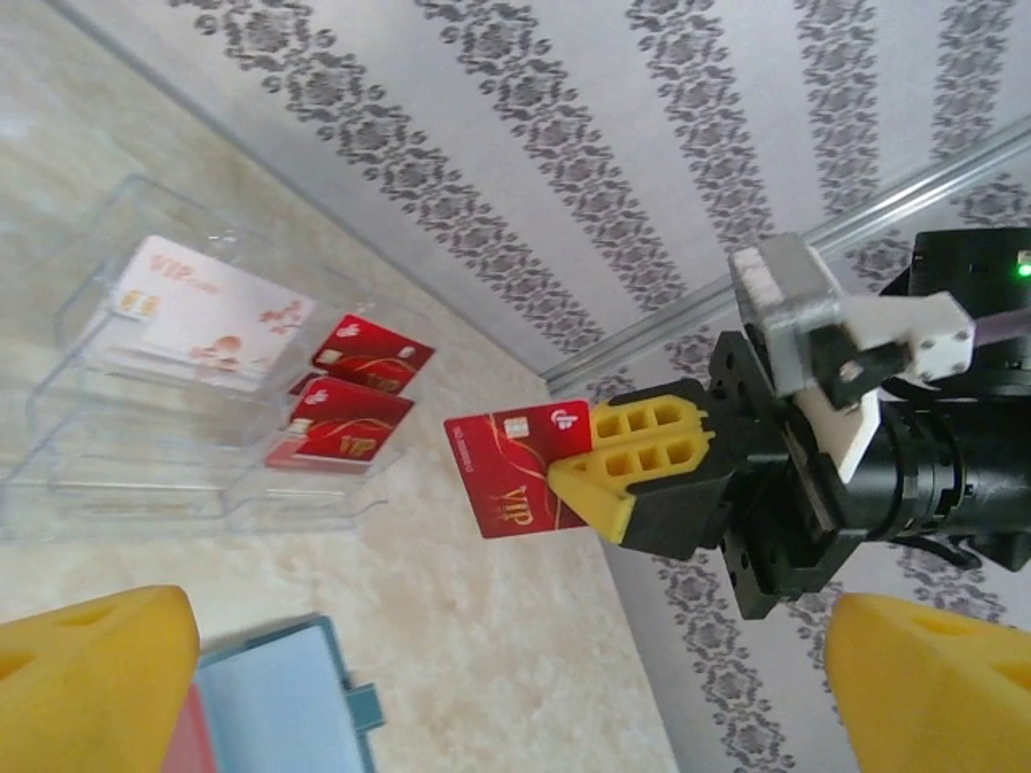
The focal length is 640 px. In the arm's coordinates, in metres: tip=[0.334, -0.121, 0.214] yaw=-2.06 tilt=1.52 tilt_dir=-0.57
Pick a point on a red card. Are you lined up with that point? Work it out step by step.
Red card: pixel (513, 469)
Spot straight below the gripper: below the image
Offset right in the image ~ 0.067 m
Offset up in the image ~ 0.138 m
Image right, in the arm's axes = (cos(yaw), sin(yaw)) = (cos(-2.06), sin(-2.06)) = (-0.470, -0.883)
Image up, in the arm's axes = (-sin(yaw), cos(yaw)) = (0.883, -0.470)
Move = offset right * image right + offset up * image up = 0.067 * (-0.470, -0.883) + 0.138 * (0.883, -0.470) = (0.090, -0.124) m
New position = tip + move = (0.334, -0.121) + (0.090, -0.124) = (0.424, -0.245) m
Length of the move = sqrt(0.090**2 + (-0.124)**2) = 0.153 m
Lined up (within 0.02 m)? 0.153 >= 0.02, so no
